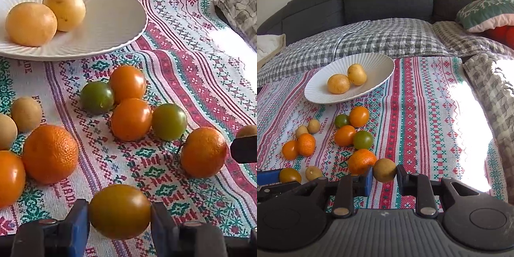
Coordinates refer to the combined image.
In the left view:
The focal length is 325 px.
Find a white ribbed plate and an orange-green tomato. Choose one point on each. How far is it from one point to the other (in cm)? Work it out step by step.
White ribbed plate: at (112, 11), depth ≈ 34.9 cm
Orange-green tomato: at (121, 211), depth ≈ 14.0 cm
Gap in the image plane ≈ 17.3 cm
Depth gap = 34.9 - 14.0 = 20.9 cm
Distance = √(gap in the image plane² + depth gap²) = √(17.3² + 20.9²) = 27.1 cm
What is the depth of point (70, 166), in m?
0.202
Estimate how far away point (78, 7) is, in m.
0.314
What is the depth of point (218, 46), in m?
0.390
